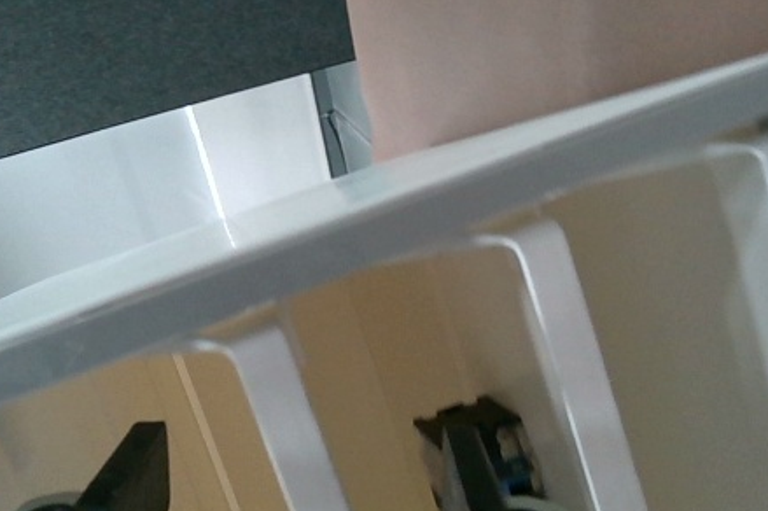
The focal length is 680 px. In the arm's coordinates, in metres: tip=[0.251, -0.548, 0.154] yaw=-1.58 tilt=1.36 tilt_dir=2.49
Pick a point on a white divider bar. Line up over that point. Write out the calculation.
White divider bar: pixel (305, 494)
Where the gripper would land: (541, 383)
Gap right in the image ≈ 0.008 m (as if seen from straight overhead; perspective puts the point's pixel left of the landing spot)
Gap up in the image ≈ 0.020 m (as if seen from straight overhead; perspective puts the point's pixel below the landing spot)
Image right, in the arm's axes = (cos(yaw), sin(yaw)) = (cos(-1.58), sin(-1.58)) = (-0.009, -1.000)
Image up, in the arm's axes = (-sin(yaw), cos(yaw)) = (1.000, -0.009)
Move = gap right * image right + gap up * image up = 0.008 * (-0.009, -1.000) + 0.020 * (1.000, -0.009) = (0.020, -0.008) m
Goal = tip + move = (0.251, -0.548) + (0.020, -0.008) = (0.271, -0.556) m
Length of the move = sqrt(0.020^2 + (-0.008)^2) = 0.022 m
Lined up before moving (within 0.02 m)? 0.022 >= 0.02, so no
